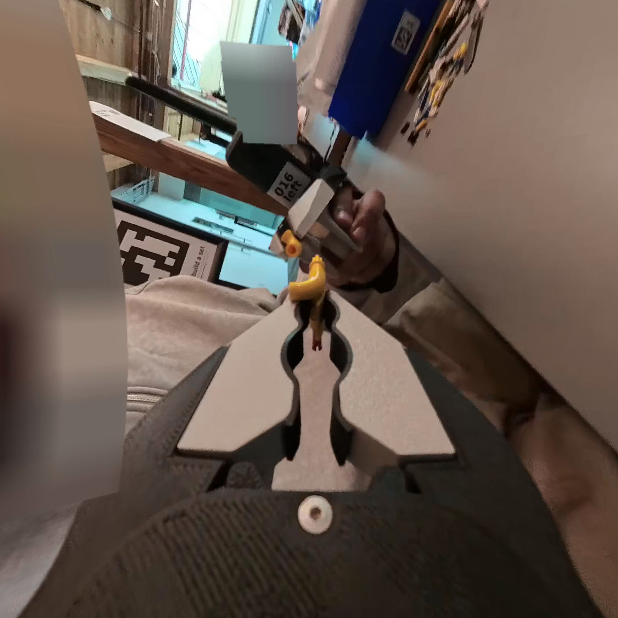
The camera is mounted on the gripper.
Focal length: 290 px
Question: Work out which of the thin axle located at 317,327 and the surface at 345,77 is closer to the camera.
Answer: thin axle located at 317,327

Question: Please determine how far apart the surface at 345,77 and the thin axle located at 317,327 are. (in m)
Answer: 0.508

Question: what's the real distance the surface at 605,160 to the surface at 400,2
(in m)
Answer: 0.449

